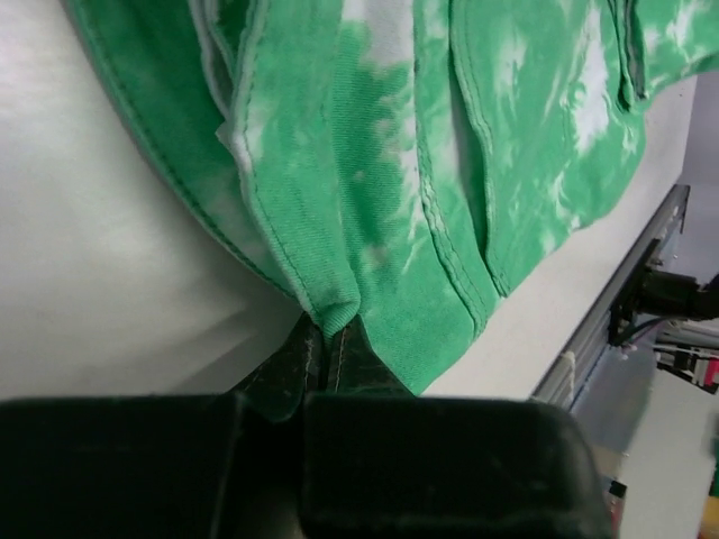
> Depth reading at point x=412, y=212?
About 6.4 inches
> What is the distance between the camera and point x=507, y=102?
About 8.7 inches
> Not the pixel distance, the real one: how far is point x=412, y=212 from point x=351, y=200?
About 1.1 inches
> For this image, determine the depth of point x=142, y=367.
About 4.9 inches
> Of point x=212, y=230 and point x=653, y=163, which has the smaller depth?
Point x=212, y=230
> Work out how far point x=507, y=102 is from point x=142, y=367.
About 8.0 inches
